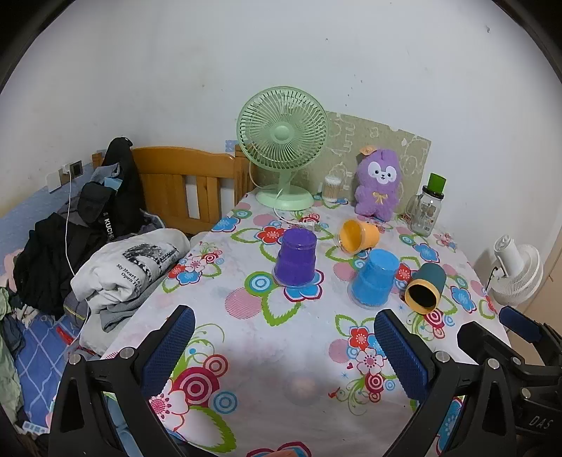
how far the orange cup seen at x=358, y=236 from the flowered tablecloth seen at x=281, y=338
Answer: around 11.2 inches
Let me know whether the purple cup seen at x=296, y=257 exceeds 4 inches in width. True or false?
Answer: false
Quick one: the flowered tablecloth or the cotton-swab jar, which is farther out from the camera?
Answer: the cotton-swab jar
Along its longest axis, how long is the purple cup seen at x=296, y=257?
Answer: around 3.7 inches
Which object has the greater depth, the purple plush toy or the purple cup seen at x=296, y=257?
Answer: the purple plush toy
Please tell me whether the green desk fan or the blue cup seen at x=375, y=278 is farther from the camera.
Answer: the green desk fan
